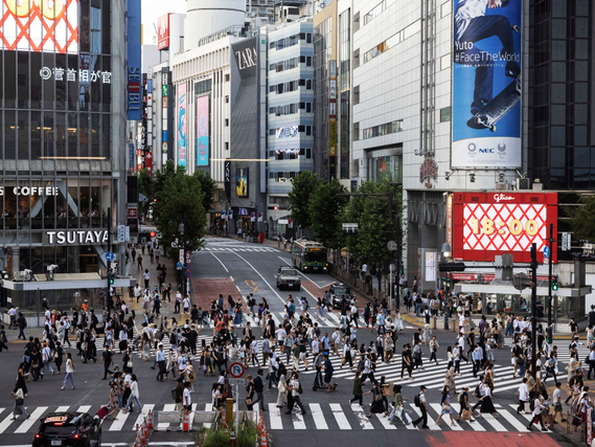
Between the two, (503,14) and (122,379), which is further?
(503,14)

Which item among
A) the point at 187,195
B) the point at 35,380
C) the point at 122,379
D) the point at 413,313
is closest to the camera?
the point at 122,379

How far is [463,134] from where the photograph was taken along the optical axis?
66170mm

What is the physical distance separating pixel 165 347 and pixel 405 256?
38291 mm

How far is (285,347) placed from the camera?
134 feet

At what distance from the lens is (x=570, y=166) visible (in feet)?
210

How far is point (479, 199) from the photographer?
63832mm

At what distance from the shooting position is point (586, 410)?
27326 mm

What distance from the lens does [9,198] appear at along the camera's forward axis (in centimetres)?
6355

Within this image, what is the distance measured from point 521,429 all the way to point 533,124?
4092cm

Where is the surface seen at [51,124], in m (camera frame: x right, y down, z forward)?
(-18.93, -7.65, 64.79)

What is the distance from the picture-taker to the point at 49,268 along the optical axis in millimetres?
55401

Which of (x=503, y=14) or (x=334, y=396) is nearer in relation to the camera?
(x=334, y=396)

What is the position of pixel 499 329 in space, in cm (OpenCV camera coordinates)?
(1092, 571, 4568)

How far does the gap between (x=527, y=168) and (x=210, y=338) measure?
3102cm

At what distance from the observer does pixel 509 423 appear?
29.3 meters

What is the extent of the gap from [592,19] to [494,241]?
18.0 meters

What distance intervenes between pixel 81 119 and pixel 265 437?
46179mm

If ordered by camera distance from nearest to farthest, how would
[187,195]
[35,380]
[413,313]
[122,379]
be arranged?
[122,379]
[35,380]
[413,313]
[187,195]

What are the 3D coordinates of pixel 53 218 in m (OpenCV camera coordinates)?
(-18.65, -0.40, 64.35)

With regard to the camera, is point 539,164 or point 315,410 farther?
point 539,164

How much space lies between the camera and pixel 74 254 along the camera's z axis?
2564 inches

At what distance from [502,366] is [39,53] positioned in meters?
42.8
